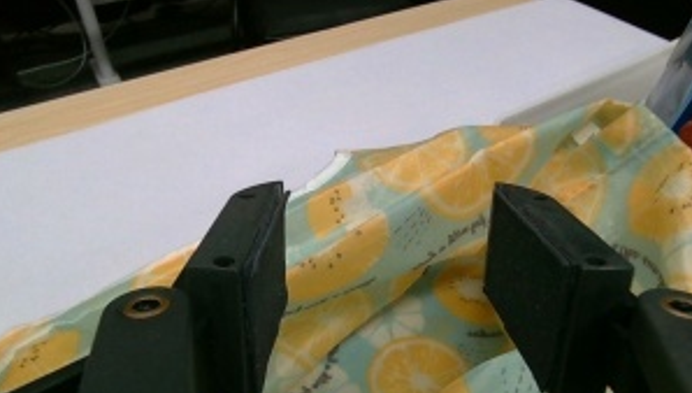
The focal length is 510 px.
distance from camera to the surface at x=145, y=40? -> 190.0cm
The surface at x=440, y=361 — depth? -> 25.8cm
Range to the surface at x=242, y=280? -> 7.8cm
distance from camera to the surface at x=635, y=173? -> 20.4cm
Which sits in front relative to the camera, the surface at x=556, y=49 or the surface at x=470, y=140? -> The surface at x=470, y=140
